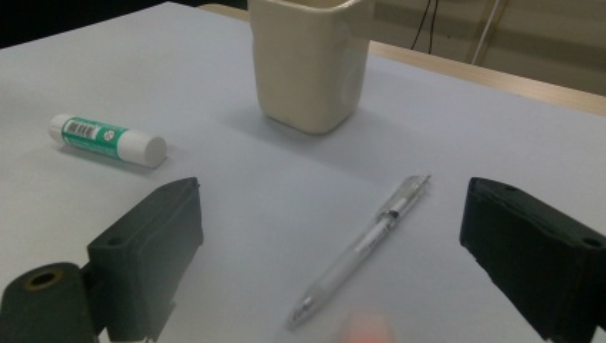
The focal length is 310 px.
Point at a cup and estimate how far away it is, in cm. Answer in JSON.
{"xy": [308, 60], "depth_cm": 22.6}
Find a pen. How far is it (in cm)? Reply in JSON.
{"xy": [365, 247], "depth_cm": 18.9}
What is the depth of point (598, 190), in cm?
23.1
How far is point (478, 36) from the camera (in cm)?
125.1
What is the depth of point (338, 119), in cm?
27.4
